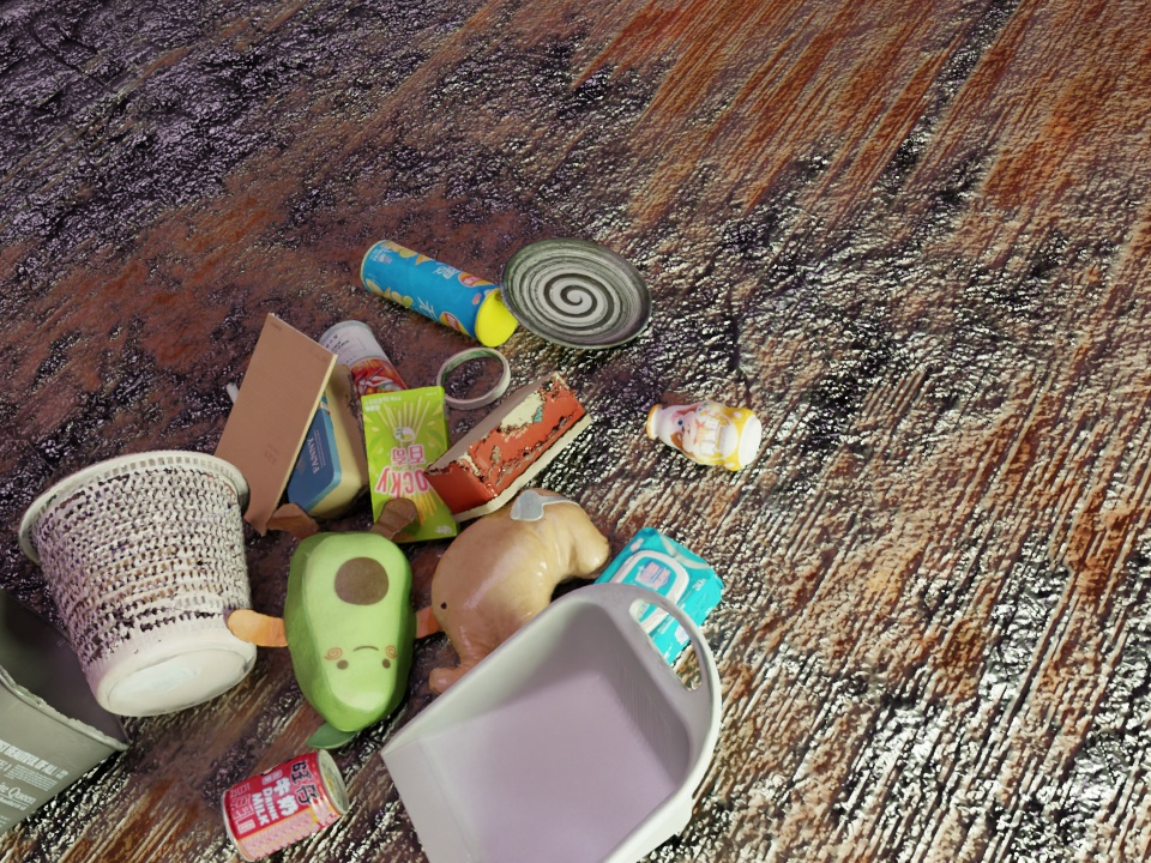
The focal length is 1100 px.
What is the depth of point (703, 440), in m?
1.067
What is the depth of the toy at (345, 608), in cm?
104.2
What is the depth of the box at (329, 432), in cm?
118.9
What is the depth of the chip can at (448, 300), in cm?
133.1
